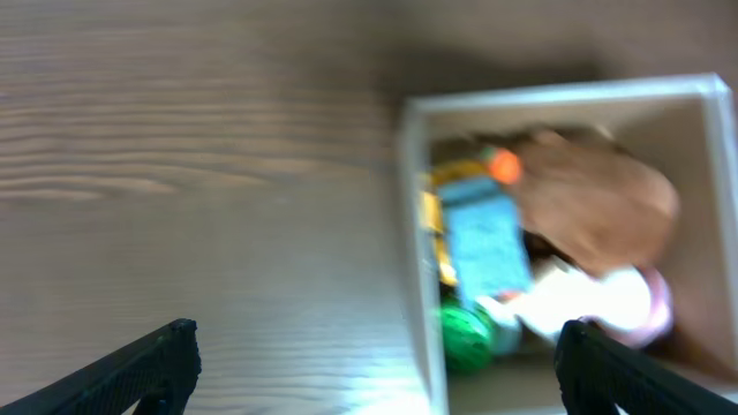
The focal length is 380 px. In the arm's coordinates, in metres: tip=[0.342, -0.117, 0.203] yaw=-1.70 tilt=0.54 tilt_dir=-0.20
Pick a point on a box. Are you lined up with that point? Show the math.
Box: pixel (664, 115)
Where the gripper would land: (358, 270)
Error right in the image ≈ 0.206 m
Error up in the image ≈ 0.112 m
Image right, in the arm's axes = (cos(yaw), sin(yaw)) = (cos(-1.70), sin(-1.70)) = (-0.129, -0.992)
Image up, in the arm's axes = (-sin(yaw), cos(yaw)) = (0.992, -0.129)
Move = error right × image right + error up × image up = 0.206 × (-0.129, -0.992) + 0.112 × (0.992, -0.129) = (0.085, -0.219) m
Target = tip + move = (0.342, -0.117) + (0.085, -0.219) = (0.427, -0.336) m
Distance to move = √(0.085² + (-0.219)²) = 0.235 m
Lined up (within 0.02 m)? 0.235 ≥ 0.02, so no
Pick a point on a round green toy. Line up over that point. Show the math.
Round green toy: pixel (467, 327)
Where the gripper would land: (358, 270)
Error right in the image ≈ 0.080 m
Error up in the image ≈ -0.038 m
Image right, in the arm's axes = (cos(yaw), sin(yaw)) = (cos(-1.70), sin(-1.70)) = (-0.129, -0.992)
Image up, in the arm's axes = (-sin(yaw), cos(yaw)) = (0.992, -0.129)
Move = error right × image right + error up × image up = 0.080 × (-0.129, -0.992) + (-0.038) × (0.992, -0.129) = (-0.048, -0.074) m
Target = tip + move = (0.342, -0.117) + (-0.048, -0.074) = (0.294, -0.191) m
Distance to move = √((-0.048)² + (-0.074)²) = 0.088 m
Lined up before moving (within 0.02 m)? 0.088 ≥ 0.02, so no
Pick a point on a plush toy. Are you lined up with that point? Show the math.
Plush toy: pixel (597, 202)
Where the gripper would land: (358, 270)
Error right in the image ≈ 0.145 m
Error up in the image ≈ 0.050 m
Image right, in the arm's axes = (cos(yaw), sin(yaw)) = (cos(-1.70), sin(-1.70)) = (-0.129, -0.992)
Image up, in the arm's axes = (-sin(yaw), cos(yaw)) = (0.992, -0.129)
Move = error right × image right + error up × image up = 0.145 × (-0.129, -0.992) + 0.050 × (0.992, -0.129) = (0.031, -0.150) m
Target = tip + move = (0.342, -0.117) + (0.031, -0.150) = (0.373, -0.267) m
Distance to move = √(0.031² + (-0.150)²) = 0.153 m
Lined up (within 0.02 m)? 0.153 ≥ 0.02, so no
